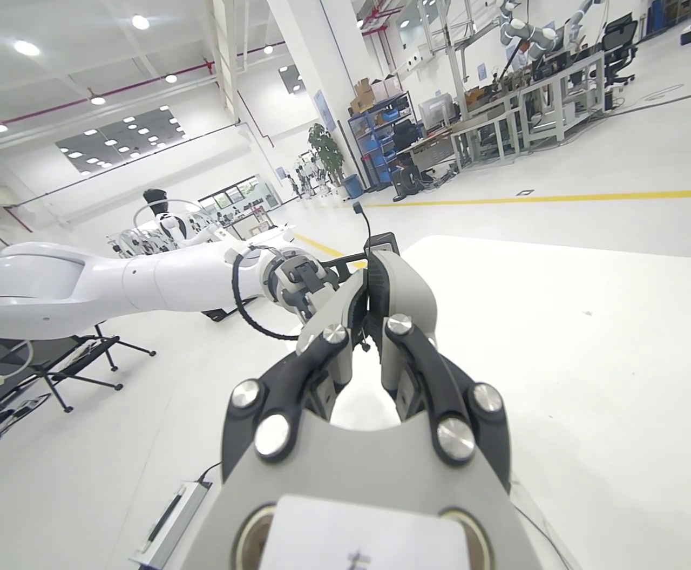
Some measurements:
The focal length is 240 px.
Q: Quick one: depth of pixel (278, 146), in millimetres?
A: I'd estimate 6305 millimetres.
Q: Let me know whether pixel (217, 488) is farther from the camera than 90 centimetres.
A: Yes
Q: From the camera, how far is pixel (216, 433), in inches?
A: Approximately 54.8 inches.
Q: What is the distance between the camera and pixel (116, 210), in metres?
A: It's roughly 5.473 metres from the lens.
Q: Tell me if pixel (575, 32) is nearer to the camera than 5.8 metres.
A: Yes
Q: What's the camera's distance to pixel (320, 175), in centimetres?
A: Close to 597.2 centimetres.
